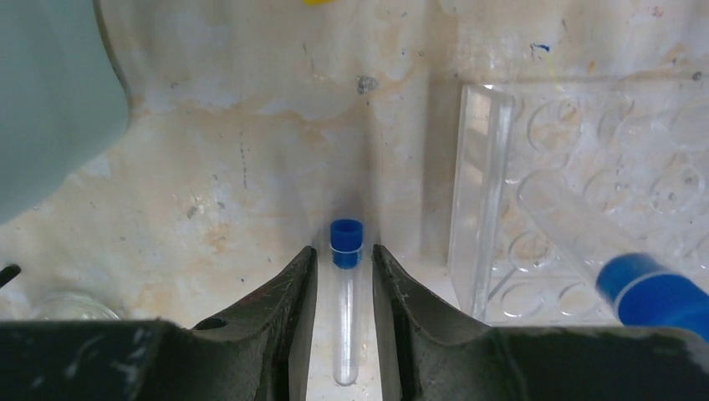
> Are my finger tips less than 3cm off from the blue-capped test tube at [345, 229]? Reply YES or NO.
YES
